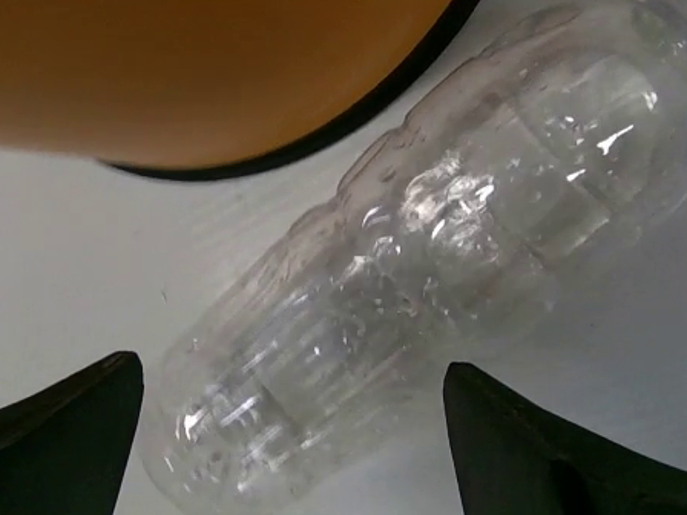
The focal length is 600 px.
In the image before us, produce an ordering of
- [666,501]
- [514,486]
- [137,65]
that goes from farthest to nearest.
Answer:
[137,65] > [514,486] > [666,501]

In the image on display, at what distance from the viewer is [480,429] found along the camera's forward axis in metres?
0.115

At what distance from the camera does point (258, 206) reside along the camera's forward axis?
0.219m

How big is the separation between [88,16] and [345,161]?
0.118m

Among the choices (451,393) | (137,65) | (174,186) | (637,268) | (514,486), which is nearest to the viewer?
(514,486)

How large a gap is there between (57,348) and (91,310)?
0.026 metres

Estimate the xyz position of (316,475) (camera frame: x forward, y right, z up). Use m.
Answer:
(0.217, -0.010, -0.081)

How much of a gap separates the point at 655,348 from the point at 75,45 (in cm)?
17.5

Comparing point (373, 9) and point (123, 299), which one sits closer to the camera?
point (373, 9)

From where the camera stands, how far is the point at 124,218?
235 millimetres

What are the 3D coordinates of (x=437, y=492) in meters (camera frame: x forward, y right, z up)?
(0.207, 0.033, -0.083)

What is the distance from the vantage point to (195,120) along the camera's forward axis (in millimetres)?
156

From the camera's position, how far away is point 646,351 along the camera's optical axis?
186mm

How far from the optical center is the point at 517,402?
0.111m

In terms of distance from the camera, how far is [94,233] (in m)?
0.240

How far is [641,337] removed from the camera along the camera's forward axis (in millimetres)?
186

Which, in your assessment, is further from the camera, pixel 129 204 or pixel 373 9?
pixel 129 204

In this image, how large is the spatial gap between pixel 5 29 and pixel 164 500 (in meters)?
0.201

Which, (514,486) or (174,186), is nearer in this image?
(514,486)

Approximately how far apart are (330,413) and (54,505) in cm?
11.5

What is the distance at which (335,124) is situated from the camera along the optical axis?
201 mm

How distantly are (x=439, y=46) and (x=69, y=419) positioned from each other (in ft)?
0.502

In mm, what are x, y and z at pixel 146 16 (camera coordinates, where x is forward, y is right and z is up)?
(108, -35, 43)
